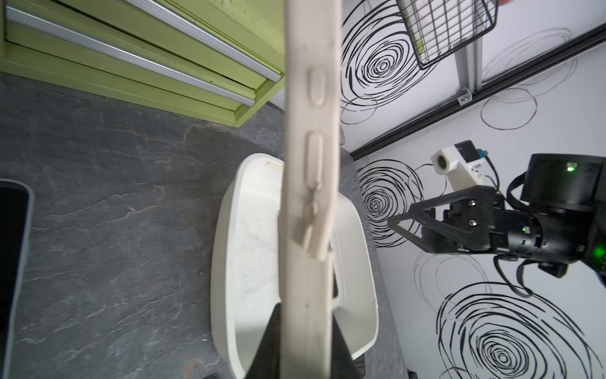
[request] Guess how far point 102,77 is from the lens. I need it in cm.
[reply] 24 centimeters
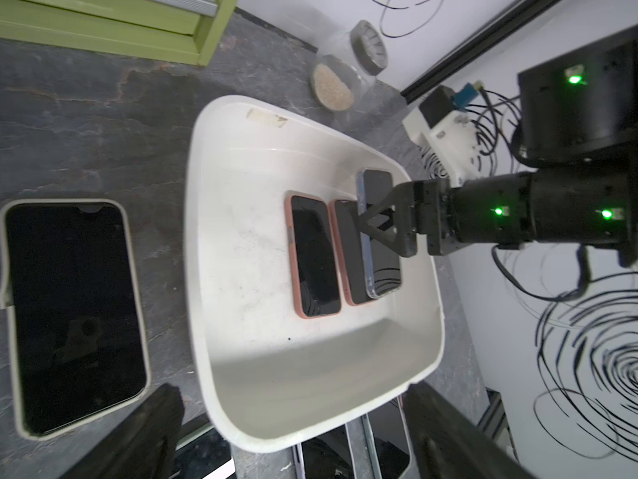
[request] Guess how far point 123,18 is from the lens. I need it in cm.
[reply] 23 centimeters
